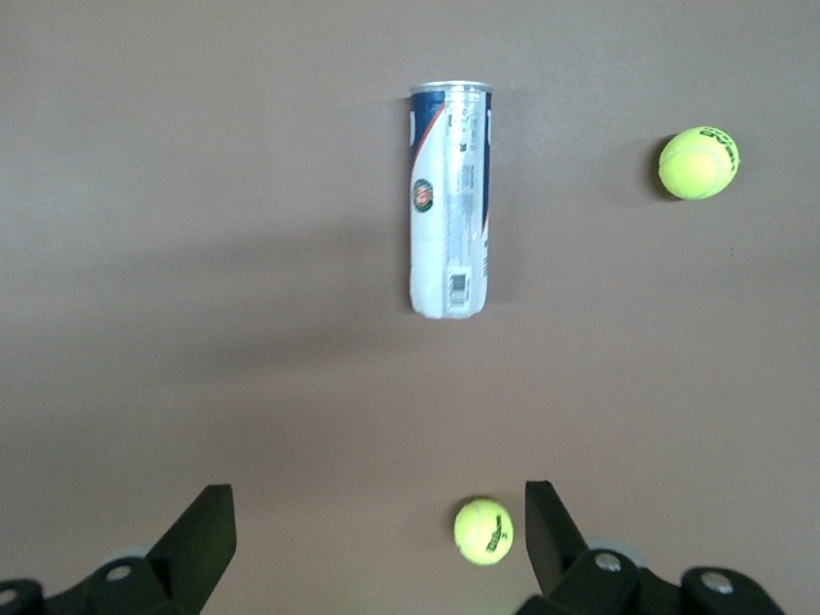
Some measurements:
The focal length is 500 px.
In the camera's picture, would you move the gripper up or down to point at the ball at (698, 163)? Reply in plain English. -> In the picture, up.
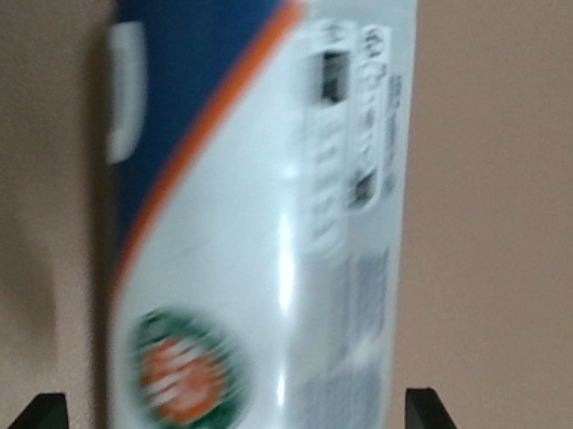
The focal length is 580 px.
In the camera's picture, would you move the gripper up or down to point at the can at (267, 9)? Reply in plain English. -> In the picture, up.
